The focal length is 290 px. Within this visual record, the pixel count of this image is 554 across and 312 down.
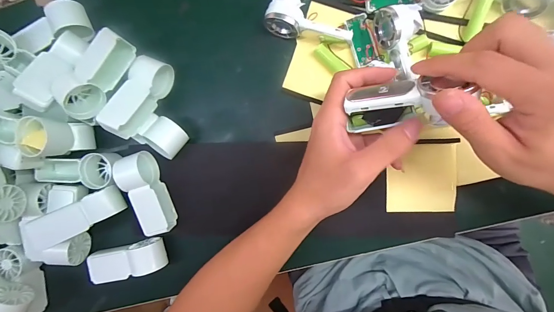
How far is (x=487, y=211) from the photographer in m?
0.338

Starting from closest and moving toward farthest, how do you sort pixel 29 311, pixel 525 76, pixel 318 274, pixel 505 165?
pixel 525 76 < pixel 505 165 < pixel 29 311 < pixel 318 274

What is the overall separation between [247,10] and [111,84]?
170 millimetres

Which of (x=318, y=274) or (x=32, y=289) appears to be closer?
(x=32, y=289)

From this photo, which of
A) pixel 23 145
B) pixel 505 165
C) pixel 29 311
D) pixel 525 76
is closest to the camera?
pixel 525 76

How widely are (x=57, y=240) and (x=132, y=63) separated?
0.211 m

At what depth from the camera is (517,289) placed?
14.99 inches

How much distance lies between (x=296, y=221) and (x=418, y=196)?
15.6 cm

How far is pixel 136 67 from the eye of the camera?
12.02 inches

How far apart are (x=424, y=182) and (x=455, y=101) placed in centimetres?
15.9

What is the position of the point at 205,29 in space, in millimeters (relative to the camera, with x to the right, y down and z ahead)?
(-84, -147, 332)

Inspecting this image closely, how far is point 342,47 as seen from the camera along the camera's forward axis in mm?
324

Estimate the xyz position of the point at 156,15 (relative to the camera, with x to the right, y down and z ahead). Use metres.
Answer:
(-0.140, -0.162, 0.330)

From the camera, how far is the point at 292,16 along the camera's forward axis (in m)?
0.295

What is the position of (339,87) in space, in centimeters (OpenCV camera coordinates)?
(5.4, -5.9, 24.7)

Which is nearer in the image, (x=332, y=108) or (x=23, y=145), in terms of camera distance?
(x=332, y=108)

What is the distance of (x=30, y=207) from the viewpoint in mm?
324

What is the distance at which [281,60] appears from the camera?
1.082 ft

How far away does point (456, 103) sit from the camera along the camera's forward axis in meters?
0.181

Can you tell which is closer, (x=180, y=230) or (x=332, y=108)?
(x=332, y=108)

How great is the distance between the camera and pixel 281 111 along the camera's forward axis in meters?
0.334

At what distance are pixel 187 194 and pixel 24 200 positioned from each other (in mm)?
175

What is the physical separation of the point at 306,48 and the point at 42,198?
352 mm
